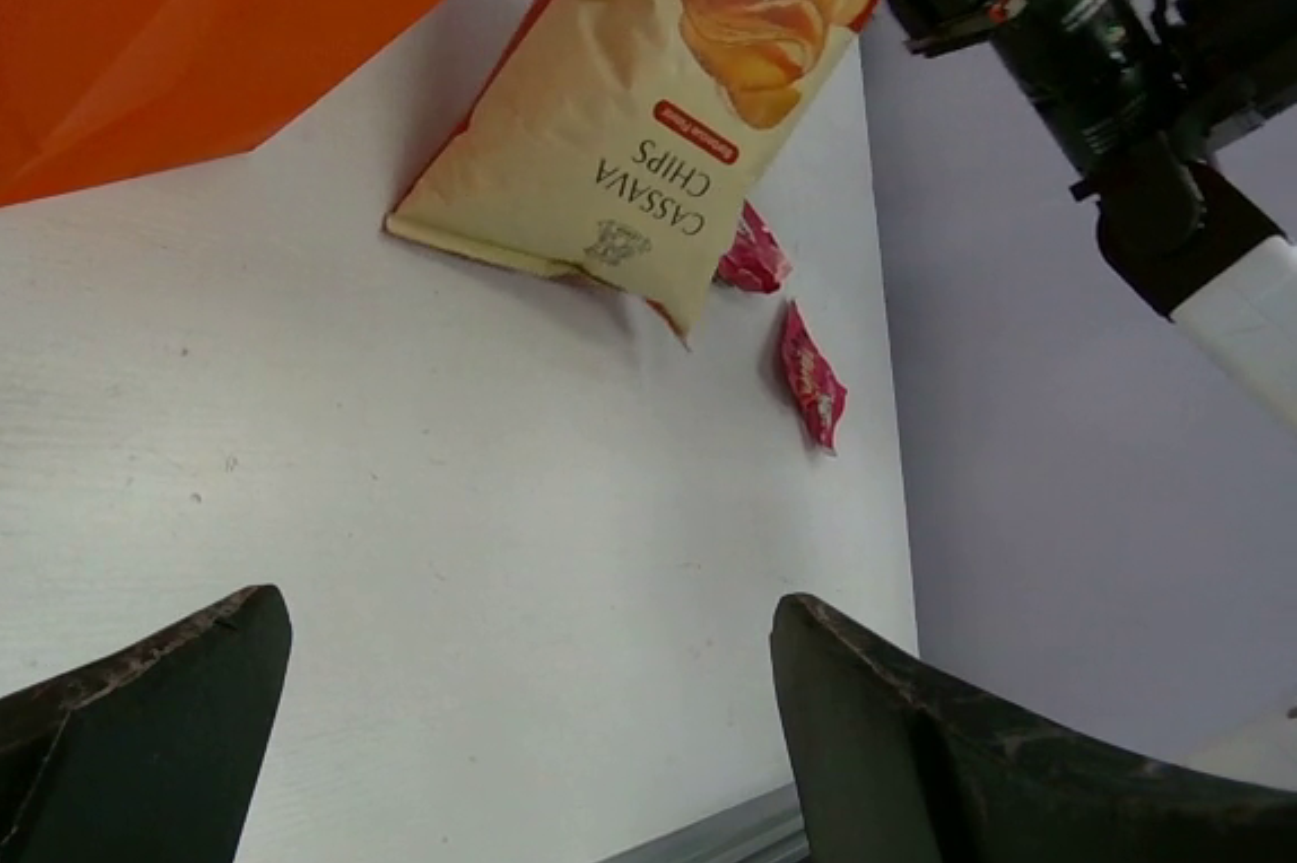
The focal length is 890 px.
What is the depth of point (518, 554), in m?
0.451
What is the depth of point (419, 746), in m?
0.395
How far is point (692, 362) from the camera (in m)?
0.581
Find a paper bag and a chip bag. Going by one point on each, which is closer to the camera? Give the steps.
Paper bag: at (123, 50), depth ≈ 21.3 cm
Chip bag: at (631, 152), depth ≈ 39.0 cm
Depths: 21.3 < 39.0
Closer to the camera: paper bag
